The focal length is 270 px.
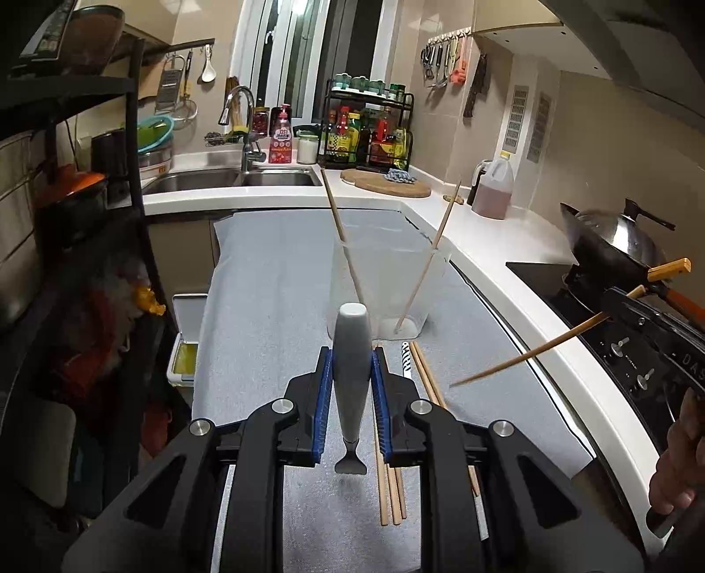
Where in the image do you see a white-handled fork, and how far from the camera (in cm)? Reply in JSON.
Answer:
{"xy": [351, 335], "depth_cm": 10.3}

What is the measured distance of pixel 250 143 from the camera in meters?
0.957

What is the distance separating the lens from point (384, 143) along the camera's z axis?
3.568 feet

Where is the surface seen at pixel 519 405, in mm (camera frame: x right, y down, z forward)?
(238, 170, 305)

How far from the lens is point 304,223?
688 mm

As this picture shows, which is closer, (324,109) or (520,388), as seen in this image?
(520,388)

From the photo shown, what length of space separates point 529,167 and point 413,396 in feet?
3.622

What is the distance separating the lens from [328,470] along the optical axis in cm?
22.4

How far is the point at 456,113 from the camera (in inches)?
31.46

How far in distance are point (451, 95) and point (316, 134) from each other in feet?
2.099

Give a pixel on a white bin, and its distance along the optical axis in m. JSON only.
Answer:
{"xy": [187, 335], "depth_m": 0.873}

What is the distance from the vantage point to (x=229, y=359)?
1.040 feet

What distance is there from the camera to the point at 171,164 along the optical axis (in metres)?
0.991

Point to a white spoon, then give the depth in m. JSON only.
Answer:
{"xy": [406, 364], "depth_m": 0.349}

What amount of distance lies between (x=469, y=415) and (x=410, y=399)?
276mm

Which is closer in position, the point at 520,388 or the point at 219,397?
the point at 219,397

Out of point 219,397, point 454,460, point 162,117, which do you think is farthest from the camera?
point 162,117

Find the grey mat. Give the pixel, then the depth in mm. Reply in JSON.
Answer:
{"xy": [273, 287], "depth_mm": 456}

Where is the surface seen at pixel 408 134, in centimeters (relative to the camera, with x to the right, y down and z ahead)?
(25.6, -69.8, 108.7)

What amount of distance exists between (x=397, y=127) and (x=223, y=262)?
1077mm

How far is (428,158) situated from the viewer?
1.015m
